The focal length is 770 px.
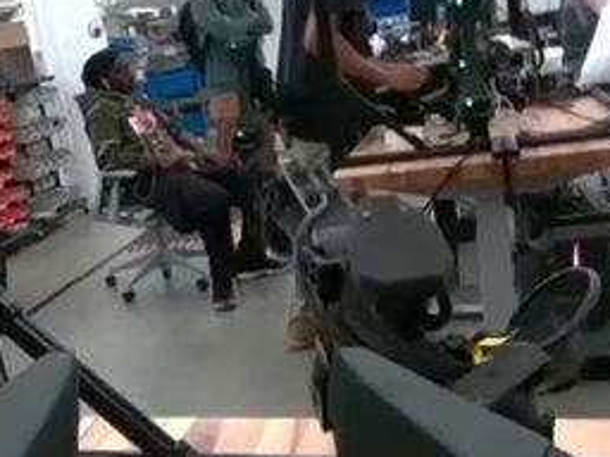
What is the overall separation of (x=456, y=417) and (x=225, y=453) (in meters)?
0.74

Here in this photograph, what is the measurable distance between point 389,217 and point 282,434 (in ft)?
1.22

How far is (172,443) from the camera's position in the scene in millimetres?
680

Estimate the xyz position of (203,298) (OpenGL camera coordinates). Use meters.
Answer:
(-0.518, -0.356, -3.895)

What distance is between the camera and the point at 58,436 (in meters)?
0.08

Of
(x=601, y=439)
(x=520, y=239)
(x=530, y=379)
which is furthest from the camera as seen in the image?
(x=520, y=239)

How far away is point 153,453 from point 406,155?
1.64 m

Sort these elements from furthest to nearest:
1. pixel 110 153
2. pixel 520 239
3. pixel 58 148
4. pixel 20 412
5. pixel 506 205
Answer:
pixel 58 148
pixel 110 153
pixel 520 239
pixel 506 205
pixel 20 412

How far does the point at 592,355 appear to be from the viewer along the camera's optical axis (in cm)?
265.1

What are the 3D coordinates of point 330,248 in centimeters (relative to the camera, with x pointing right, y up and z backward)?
(1.5, -1.5, -57.3)

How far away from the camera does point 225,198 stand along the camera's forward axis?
12.094ft

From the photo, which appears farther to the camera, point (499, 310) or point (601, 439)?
point (499, 310)

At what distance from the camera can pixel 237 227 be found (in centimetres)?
381.9

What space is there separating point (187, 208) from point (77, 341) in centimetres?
81.7

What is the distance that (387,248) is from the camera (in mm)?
513

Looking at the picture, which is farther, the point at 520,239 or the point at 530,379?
the point at 520,239

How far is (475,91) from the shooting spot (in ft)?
7.13

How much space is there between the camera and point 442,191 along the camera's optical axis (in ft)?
6.94

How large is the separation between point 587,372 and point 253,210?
166.1 centimetres

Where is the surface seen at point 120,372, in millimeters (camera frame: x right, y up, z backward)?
(-746, -585, -3039)

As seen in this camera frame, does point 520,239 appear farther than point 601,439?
Yes

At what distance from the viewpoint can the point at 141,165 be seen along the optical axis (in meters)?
3.63

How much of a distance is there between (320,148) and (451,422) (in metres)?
2.55
